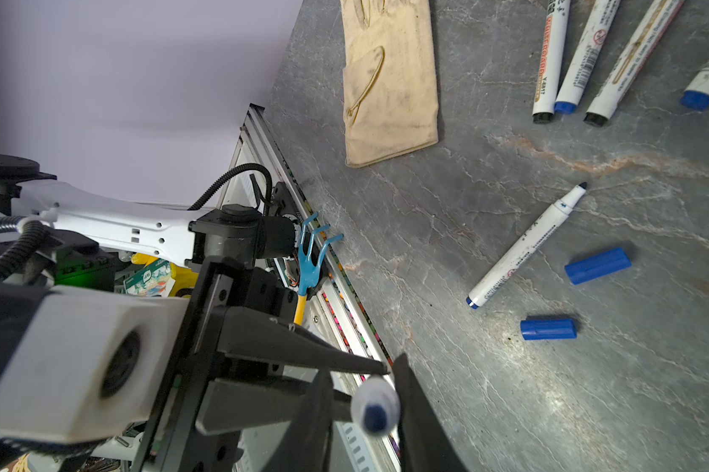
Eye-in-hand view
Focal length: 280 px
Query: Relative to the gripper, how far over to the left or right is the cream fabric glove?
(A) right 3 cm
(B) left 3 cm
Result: (A)
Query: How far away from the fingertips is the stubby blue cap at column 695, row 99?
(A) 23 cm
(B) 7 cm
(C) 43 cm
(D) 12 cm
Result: (A)
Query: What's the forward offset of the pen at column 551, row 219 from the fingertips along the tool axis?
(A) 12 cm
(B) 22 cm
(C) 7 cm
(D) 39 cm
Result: (A)
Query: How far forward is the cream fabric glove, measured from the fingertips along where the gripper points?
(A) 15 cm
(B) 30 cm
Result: (B)
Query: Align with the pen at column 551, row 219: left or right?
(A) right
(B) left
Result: (A)
